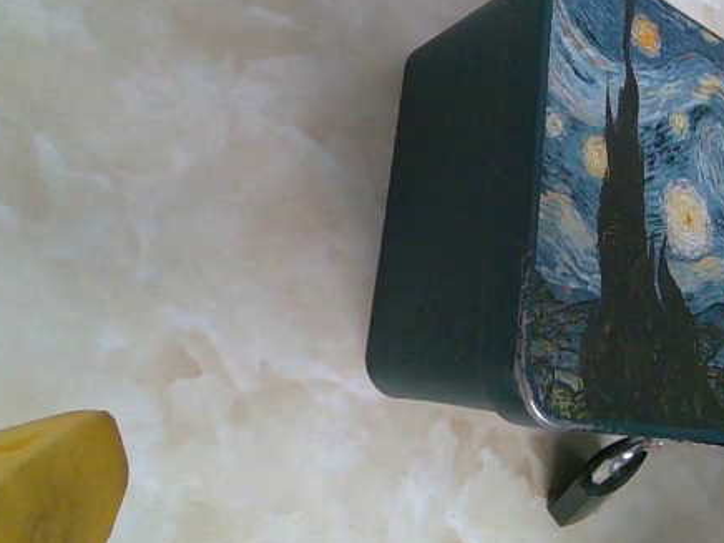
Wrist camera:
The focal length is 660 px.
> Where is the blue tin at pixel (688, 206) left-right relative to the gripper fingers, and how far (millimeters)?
Right 70mm.
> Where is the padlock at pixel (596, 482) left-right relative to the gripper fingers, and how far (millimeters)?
Right 49mm.
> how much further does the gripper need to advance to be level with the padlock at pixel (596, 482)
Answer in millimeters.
86mm.
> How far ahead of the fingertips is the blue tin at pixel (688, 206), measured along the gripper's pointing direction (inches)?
4.1in.
